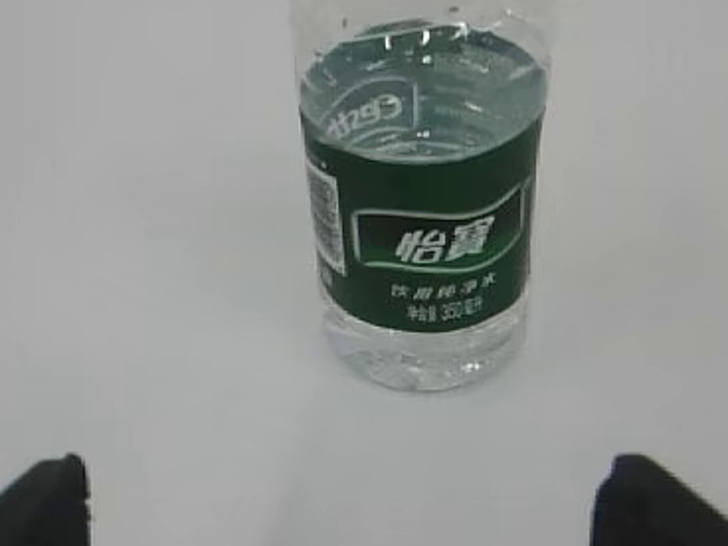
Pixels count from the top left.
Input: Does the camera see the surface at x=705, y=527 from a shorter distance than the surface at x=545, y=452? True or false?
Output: true
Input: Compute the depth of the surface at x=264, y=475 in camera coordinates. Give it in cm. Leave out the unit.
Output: 24.6
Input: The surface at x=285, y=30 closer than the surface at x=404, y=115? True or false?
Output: false
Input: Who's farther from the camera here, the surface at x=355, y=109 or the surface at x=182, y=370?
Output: surface at x=182, y=370
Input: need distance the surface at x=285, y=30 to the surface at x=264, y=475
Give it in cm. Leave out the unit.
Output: 23.5
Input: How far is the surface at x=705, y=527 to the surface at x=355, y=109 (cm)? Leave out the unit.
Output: 13.1
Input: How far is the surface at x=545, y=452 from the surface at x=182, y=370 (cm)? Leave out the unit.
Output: 10.3
